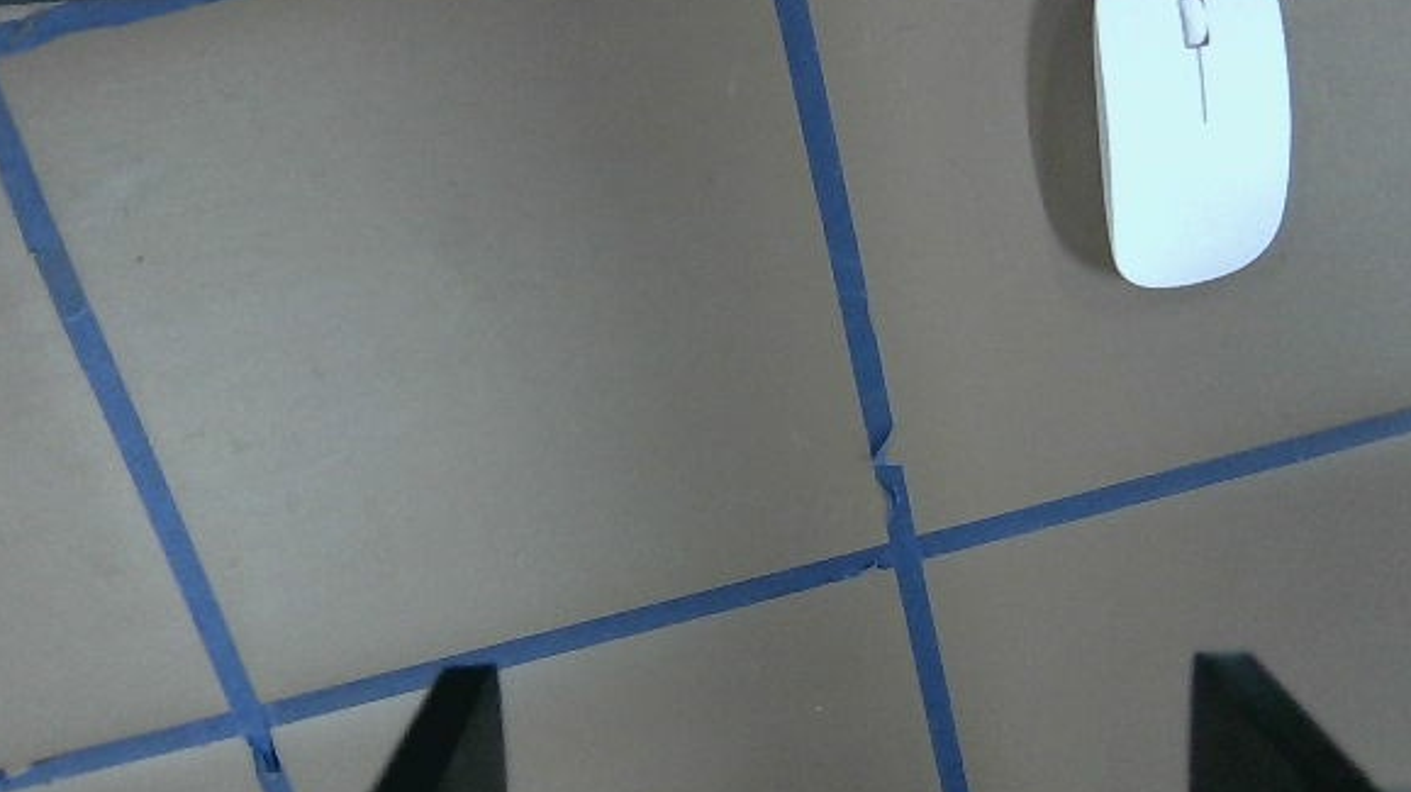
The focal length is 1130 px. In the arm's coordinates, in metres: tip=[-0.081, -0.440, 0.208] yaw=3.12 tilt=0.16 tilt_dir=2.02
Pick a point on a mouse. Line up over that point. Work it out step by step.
Mouse: at (1185, 8)
Going straight down, the gripper lands at: (746, 303)
Error right in the picture ≈ 0.131 m
Error up in the picture ≈ 0.092 m
Picture right, in the arm's axes = (cos(yaw), sin(yaw)) = (cos(3.12), sin(3.12)) = (-1.000, 0.022)
Picture up, in the arm's axes = (-sin(yaw), cos(yaw)) = (-0.022, -1.000)
Move = error right × picture right + error up × picture up = 0.131 × (-1.000, 0.022) + 0.092 × (-0.022, -1.000) = (-0.133, -0.089) m
New position = tip + move = (-0.081, -0.440) + (-0.133, -0.089) = (-0.214, -0.529) m
Length of the move = √((-0.133)² + (-0.089)²) = 0.160 m
Lined up before moving (within 0.02 m)? 0.160 ≥ 0.02, so no
